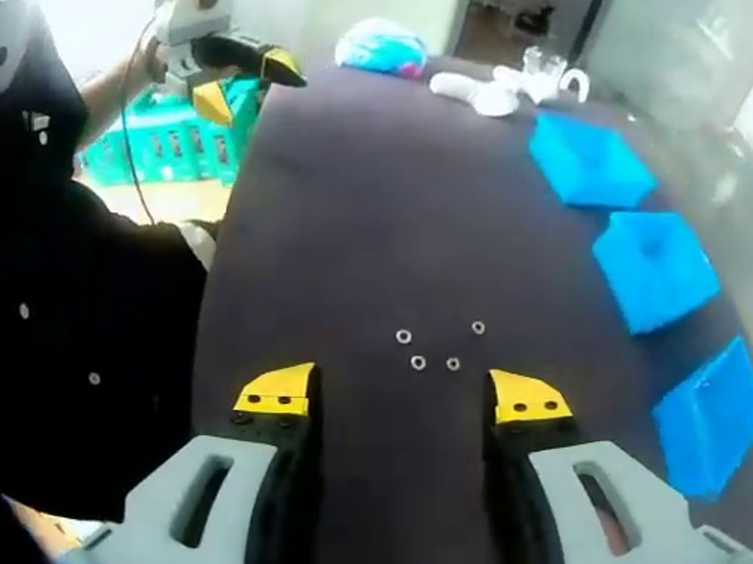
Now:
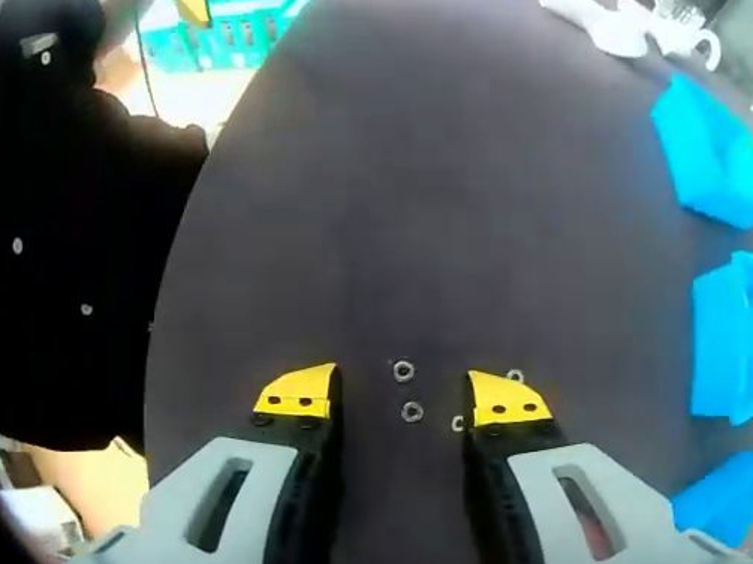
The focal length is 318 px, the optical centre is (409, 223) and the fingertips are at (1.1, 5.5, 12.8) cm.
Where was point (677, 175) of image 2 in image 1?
[556, 185]
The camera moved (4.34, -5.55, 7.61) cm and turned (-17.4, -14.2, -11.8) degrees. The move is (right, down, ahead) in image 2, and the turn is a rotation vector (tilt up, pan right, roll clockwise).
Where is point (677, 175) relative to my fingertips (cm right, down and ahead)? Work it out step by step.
In image 1: (556, 185)
Lens distortion: too large to triangulate
Estimated depth: about 19.8 cm
Right of the camera: about 22.8 cm
Down from the camera: about -4.0 cm
Offset = (right, down, depth) - fingertips = (22.8, -4.0, 19.8) - (1.1, 5.5, 12.8) = (21.7, -9.5, 7.0) cm
Between the fingers? no
